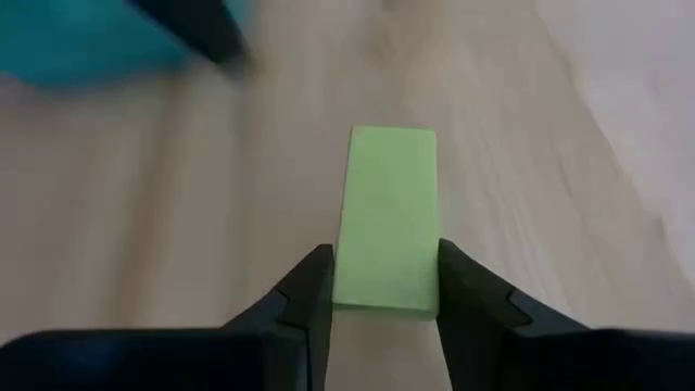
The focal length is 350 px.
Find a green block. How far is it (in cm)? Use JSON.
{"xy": [387, 278], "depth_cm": 9.3}
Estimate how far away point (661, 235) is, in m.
0.143
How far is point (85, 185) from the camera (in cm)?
20.2
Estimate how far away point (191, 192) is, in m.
0.188
